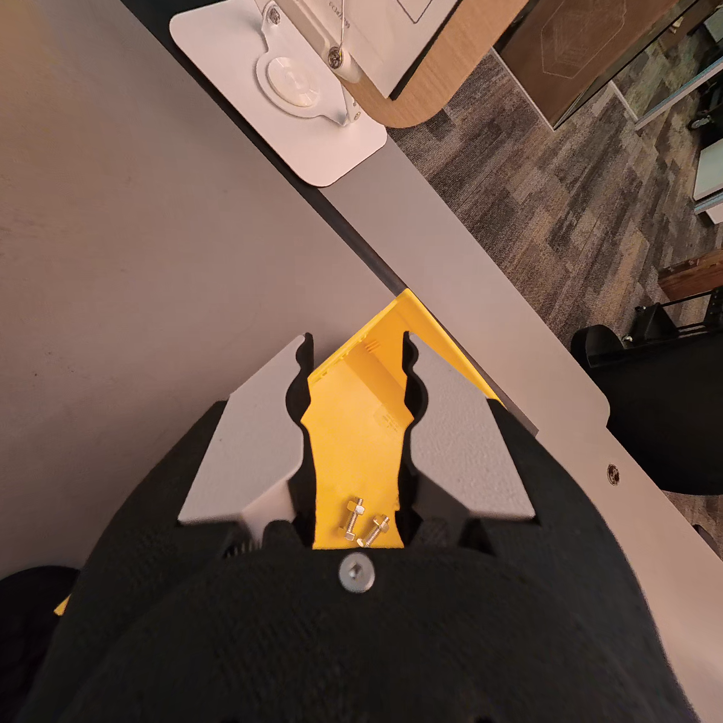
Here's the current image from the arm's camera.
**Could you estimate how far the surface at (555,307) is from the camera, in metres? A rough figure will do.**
1.7

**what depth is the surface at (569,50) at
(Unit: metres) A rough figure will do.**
1.7

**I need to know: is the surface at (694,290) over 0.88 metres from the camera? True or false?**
True

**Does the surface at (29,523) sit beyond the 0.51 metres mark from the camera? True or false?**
False

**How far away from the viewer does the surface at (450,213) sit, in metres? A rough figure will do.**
0.4

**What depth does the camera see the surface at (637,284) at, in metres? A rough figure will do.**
2.1

